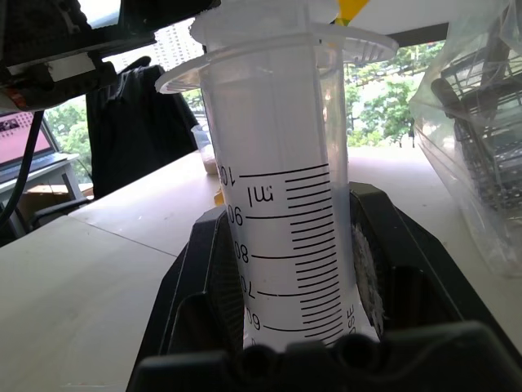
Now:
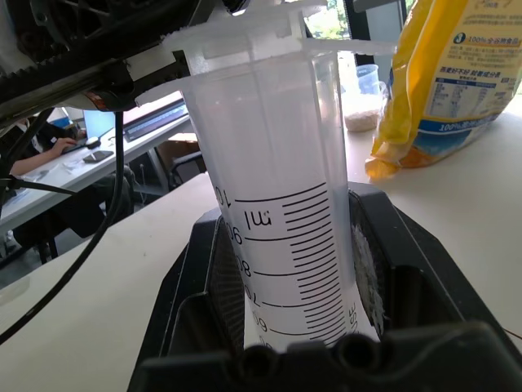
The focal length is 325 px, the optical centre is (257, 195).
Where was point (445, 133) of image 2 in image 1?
hidden
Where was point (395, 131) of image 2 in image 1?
hidden
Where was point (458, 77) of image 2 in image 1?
hidden
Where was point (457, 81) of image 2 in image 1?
hidden
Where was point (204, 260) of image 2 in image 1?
on the gripper
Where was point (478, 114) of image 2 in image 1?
hidden
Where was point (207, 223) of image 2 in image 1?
on the gripper
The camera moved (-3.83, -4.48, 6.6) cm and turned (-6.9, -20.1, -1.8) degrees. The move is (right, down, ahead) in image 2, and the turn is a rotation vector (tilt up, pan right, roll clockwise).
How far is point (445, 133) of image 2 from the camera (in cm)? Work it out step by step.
Match in image 1: hidden, so can't triangulate
Estimated depth ≈ 33.4 cm
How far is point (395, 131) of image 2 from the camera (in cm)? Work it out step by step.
Match in image 1: hidden, so can't triangulate
Estimated depth ≈ 34.0 cm
